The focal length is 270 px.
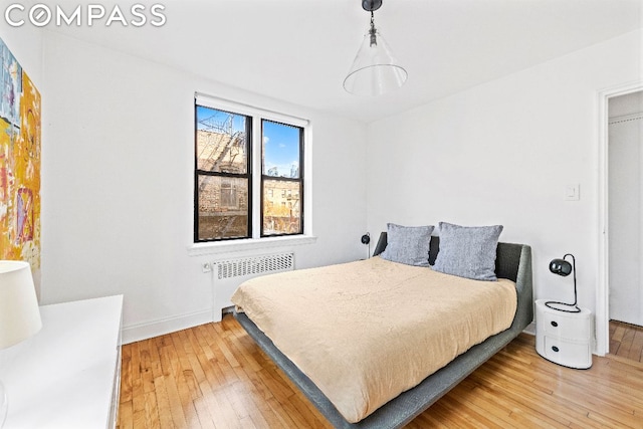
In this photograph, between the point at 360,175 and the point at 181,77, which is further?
the point at 360,175

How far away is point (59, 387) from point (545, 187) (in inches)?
133

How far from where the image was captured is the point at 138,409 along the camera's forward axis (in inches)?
62.9

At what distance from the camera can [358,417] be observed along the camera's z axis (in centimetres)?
119

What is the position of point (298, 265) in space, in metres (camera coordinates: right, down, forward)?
(-0.28, 0.64, 3.43)

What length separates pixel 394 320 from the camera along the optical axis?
1562 mm

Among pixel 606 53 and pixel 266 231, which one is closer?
pixel 606 53

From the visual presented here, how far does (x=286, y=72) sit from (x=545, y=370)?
320 centimetres

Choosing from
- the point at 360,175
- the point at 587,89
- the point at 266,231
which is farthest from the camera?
the point at 360,175

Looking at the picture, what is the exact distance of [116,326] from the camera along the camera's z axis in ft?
4.72

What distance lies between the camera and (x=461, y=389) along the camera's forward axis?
1772 millimetres

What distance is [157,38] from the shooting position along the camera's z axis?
2.12 meters

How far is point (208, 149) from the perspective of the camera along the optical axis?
9.77 feet

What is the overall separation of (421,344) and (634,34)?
9.00ft

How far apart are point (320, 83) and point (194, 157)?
1480 mm

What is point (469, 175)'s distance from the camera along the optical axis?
2979 millimetres

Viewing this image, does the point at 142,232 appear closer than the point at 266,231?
Yes

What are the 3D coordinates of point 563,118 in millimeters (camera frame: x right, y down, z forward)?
(2075, -828, 2359)

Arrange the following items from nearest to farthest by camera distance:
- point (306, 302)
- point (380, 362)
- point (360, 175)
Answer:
point (380, 362)
point (306, 302)
point (360, 175)

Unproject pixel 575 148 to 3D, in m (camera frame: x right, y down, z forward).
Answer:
(2.12, -0.55, 2.30)

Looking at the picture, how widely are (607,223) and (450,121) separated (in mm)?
1684

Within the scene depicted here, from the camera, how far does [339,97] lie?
3217mm

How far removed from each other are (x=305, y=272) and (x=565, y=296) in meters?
2.25
